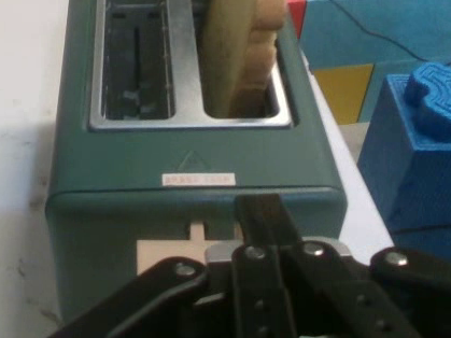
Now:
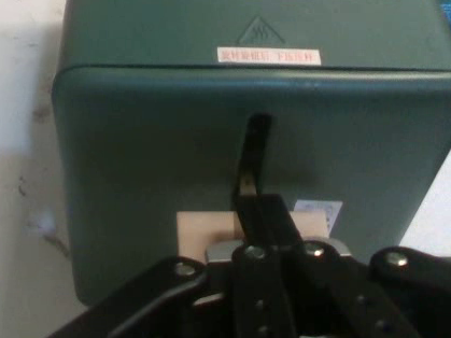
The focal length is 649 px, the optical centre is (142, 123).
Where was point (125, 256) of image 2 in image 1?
hidden
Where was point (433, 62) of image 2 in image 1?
[315, 180]
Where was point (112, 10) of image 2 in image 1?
[87, 146]
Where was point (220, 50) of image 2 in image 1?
[164, 176]
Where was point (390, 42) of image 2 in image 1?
[285, 165]
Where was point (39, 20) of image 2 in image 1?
[33, 120]
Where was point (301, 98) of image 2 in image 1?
[223, 209]
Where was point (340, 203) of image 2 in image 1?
hidden
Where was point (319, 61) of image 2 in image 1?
[234, 182]
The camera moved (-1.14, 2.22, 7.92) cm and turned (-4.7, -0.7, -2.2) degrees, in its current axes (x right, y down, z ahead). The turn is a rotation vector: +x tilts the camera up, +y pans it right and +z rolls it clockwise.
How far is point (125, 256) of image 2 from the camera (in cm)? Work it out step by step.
Match in image 1: hidden, so can't triangulate
Depth ~ 26.2 cm
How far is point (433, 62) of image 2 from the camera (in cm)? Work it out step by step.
Match in image 1: (315, 180)
Lens distortion: small
Corrected for the turn = (315, 180) rotated by (4.7, 0.7, 2.2) degrees = (321, 133)
Shift in x = 321 - 433 = -112 px
Pixels from centre = 321 - 142 = 179 px
Depth = (focal length * move right - pixels from centre * move ahead) / shift = (649 * (-1.14) - 179 * 7.92) / (-112) = (-739.86 - 1417.68) / (-112) = -2157.54 / (-112) = 19.3 cm
